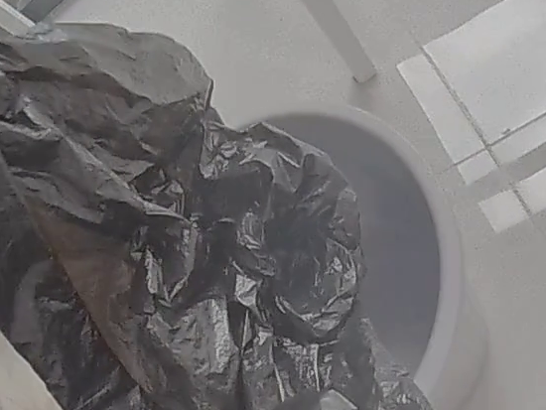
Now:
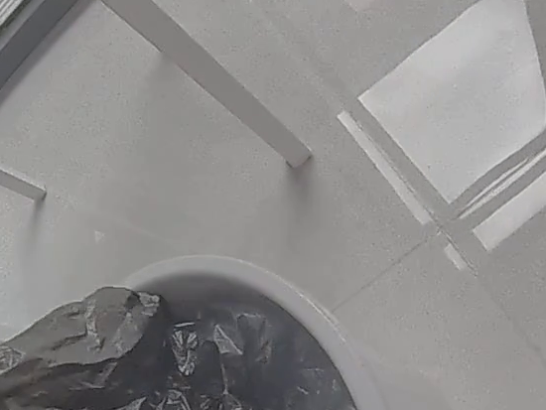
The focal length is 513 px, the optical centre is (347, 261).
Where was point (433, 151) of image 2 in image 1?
[483, 99]
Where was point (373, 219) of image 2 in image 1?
[425, 136]
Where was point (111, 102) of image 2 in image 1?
[183, 14]
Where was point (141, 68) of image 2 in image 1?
out of view
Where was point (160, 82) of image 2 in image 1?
[234, 0]
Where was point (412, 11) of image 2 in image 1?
out of view
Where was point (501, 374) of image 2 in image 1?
[524, 277]
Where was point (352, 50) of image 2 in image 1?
out of view
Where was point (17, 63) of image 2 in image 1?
out of view
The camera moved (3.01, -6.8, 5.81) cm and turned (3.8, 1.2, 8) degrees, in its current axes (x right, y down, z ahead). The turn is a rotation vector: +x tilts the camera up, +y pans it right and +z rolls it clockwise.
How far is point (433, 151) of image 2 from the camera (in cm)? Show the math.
In image 1: (483, 99)
Lens distortion: too large to triangulate
Depth by eye ≈ 48.5 cm
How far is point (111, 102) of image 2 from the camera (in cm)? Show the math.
In image 1: (183, 14)
Lens distortion: too large to triangulate
Depth by eye ≈ 75.2 cm
